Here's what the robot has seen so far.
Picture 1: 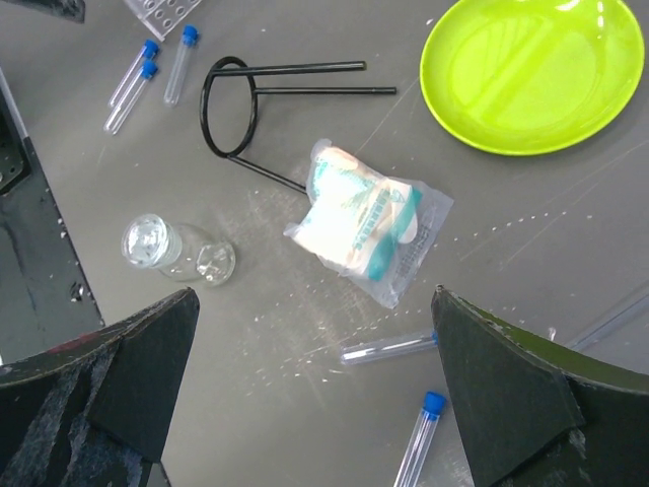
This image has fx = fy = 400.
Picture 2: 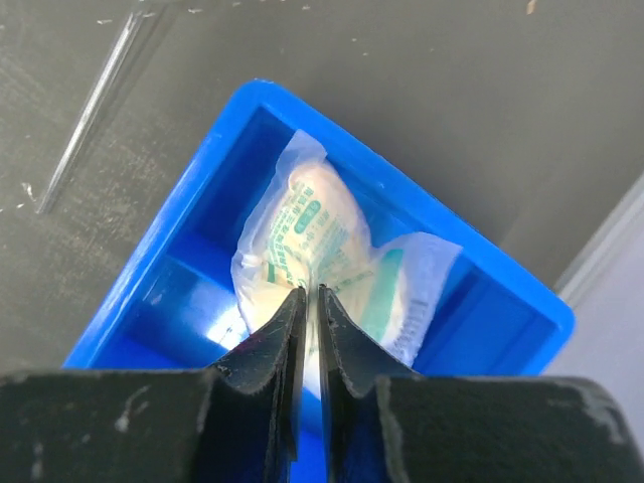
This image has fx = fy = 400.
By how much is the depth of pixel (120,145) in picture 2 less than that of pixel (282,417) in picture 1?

7.5 cm

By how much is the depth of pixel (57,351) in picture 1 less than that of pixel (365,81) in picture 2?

15.4 cm

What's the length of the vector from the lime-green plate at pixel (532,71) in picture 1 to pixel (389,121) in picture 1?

approximately 11.4 cm

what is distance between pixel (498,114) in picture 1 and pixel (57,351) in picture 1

approximately 31.6 cm

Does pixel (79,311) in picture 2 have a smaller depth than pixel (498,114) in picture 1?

yep

